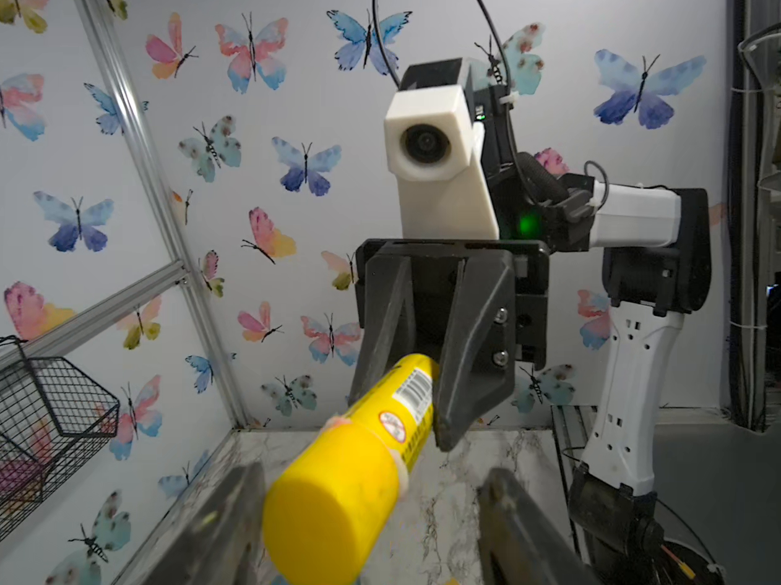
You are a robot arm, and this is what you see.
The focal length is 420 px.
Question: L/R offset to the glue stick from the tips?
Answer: left by 0.7 centimeters

